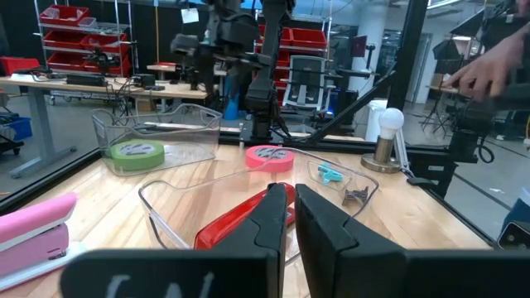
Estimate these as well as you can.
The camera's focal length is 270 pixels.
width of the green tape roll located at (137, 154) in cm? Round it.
about 6 cm
